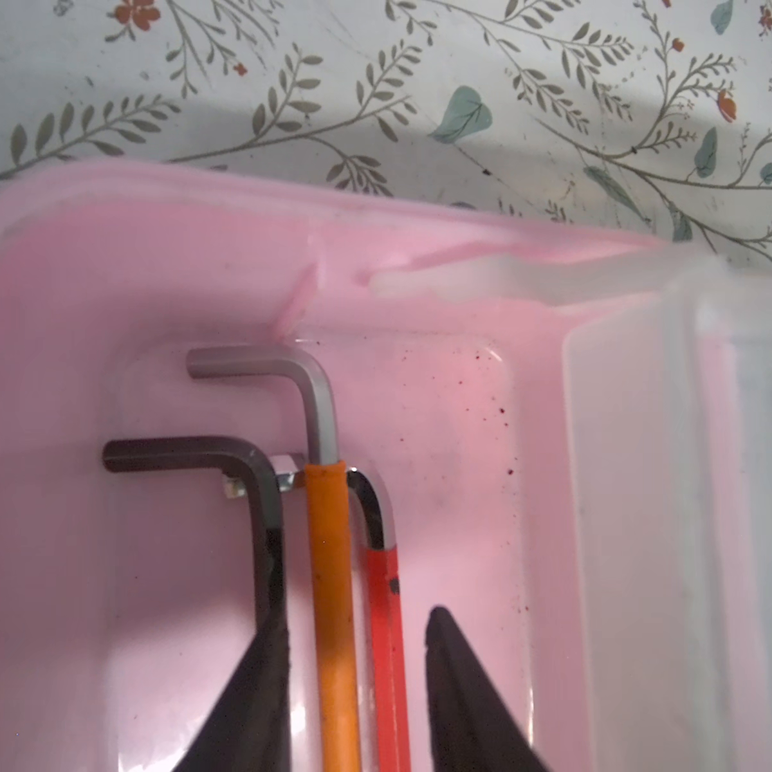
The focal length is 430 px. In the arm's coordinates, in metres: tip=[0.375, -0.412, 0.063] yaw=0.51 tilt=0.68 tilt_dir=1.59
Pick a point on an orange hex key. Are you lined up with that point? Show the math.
Orange hex key: pixel (331, 602)
Spot straight below the gripper: (320, 601)
Gap right in the picture ≈ 0.003 m
Gap up in the picture ≈ -0.001 m
Picture right, in the arm's axes = (cos(yaw), sin(yaw)) = (cos(0.51), sin(0.51)) = (0.873, 0.488)
Picture up, in the arm's axes = (-sin(yaw), cos(yaw)) = (-0.488, 0.873)
Move = gap right × picture right + gap up × picture up = 0.003 × (0.873, 0.488) + (-0.001) × (-0.488, 0.873) = (0.003, 0.001) m
New position = tip + move = (0.375, -0.412) + (0.003, 0.001) = (0.378, -0.411) m
Distance to move = √(0.003² + 0.001²) = 0.003 m
Lined up (within 0.02 m)? 0.003 < 0.02, so yes
